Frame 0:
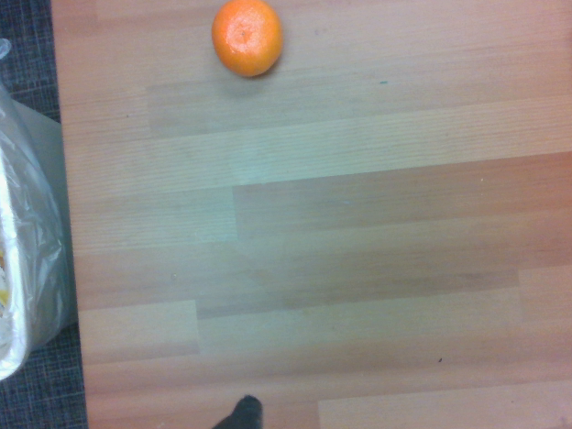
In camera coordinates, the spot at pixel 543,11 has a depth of 0.436 metres.
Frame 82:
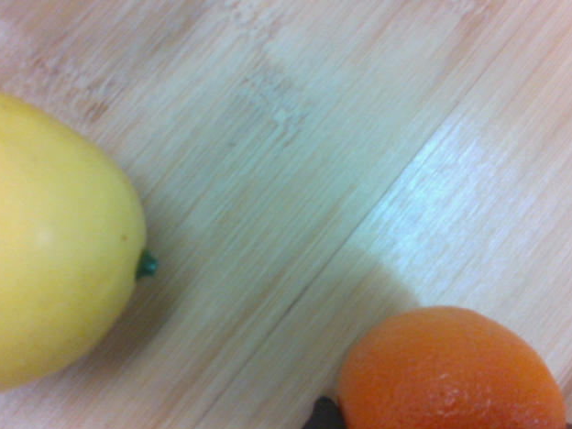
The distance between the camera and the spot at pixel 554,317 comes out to 0.187 metres.
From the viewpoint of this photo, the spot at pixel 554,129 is 0.183 metres away.
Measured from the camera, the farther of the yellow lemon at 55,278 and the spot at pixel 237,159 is the spot at pixel 237,159.
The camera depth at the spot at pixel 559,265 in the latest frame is 0.187 metres.
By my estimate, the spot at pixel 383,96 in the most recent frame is 0.166 metres from the camera.
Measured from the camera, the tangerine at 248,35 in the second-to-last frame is 0.407 metres away.
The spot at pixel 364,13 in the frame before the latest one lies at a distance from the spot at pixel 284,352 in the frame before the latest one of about 0.273 metres.
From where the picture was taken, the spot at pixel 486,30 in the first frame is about 0.437 metres away.
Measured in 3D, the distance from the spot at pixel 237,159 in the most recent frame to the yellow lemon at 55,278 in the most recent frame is 0.065 metres.
